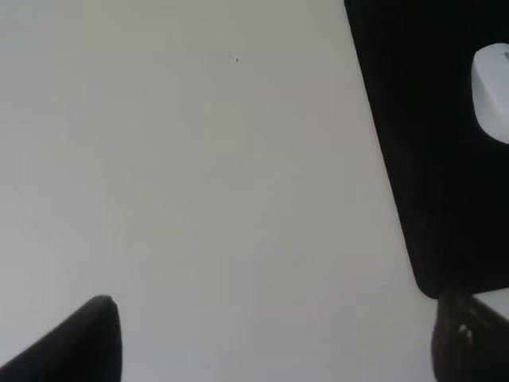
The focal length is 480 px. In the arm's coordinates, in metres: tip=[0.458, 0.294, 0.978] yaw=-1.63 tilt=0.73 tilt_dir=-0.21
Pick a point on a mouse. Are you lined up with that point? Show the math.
Mouse: pixel (493, 87)
Spot straight below the gripper: (217, 338)
Gap right in the image ≈ 0.226 m
Gap up in the image ≈ 0.201 m
Image right, in the arm's axes = (cos(yaw), sin(yaw)) = (cos(-1.63), sin(-1.63)) = (-0.059, -0.998)
Image up, in the arm's axes = (-sin(yaw), cos(yaw)) = (0.998, -0.059)
Move = gap right × image right + gap up × image up = 0.226 × (-0.059, -0.998) + 0.201 × (0.998, -0.059) = (0.187, -0.237) m
Target = tip + move = (0.458, 0.294) + (0.187, -0.237) = (0.645, 0.057) m
Distance to move = √(0.187² + (-0.237)²) = 0.302 m
Lined up (within 0.02 m)? 0.302 ≥ 0.02, so no
